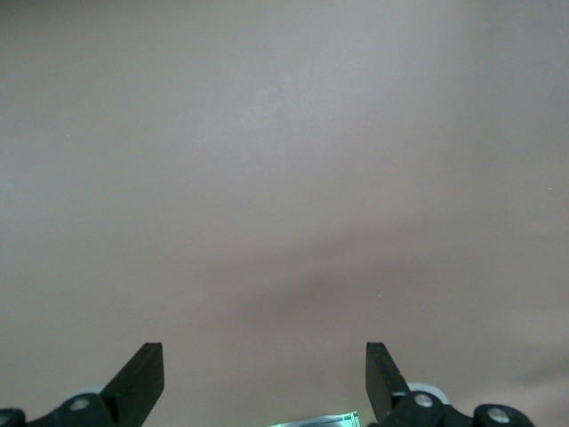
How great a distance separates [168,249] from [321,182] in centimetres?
30.2

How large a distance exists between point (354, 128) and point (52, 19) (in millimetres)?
529

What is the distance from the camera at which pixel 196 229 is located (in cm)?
62.0

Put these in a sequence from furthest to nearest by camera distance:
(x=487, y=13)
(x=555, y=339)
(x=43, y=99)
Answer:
(x=555, y=339) → (x=43, y=99) → (x=487, y=13)

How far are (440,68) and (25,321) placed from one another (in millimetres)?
884

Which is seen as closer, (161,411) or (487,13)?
(487,13)

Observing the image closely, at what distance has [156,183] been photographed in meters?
0.607

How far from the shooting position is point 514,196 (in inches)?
23.56

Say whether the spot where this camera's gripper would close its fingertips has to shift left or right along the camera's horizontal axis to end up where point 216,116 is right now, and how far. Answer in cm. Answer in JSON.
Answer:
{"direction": "left", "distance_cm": 11.0}

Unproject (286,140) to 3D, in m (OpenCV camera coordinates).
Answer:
(-0.001, -0.132, 0.589)

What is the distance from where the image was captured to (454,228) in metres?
0.611

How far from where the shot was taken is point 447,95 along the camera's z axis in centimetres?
57.1

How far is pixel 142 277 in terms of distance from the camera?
638mm

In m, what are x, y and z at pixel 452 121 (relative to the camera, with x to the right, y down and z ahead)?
(0.280, -0.162, 0.578)

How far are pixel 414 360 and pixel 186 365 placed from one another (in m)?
0.442

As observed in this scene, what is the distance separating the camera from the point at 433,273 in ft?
2.054

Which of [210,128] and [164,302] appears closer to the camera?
[210,128]

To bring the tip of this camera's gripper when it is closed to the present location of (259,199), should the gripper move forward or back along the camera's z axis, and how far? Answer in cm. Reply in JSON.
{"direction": "forward", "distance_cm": 44.4}

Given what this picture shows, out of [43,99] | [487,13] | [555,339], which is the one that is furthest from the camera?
[555,339]

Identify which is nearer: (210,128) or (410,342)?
(210,128)

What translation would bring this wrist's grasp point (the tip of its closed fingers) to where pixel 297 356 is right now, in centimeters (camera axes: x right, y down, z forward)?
(3.0, 20.5, 49.6)

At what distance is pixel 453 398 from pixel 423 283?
0.823 ft

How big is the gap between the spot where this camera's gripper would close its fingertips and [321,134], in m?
0.473

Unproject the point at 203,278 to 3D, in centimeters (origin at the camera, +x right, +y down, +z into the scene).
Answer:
(-15.5, 11.4, 63.7)

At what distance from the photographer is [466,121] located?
578mm

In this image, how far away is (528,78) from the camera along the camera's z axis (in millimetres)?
564

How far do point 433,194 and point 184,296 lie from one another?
1.601 ft
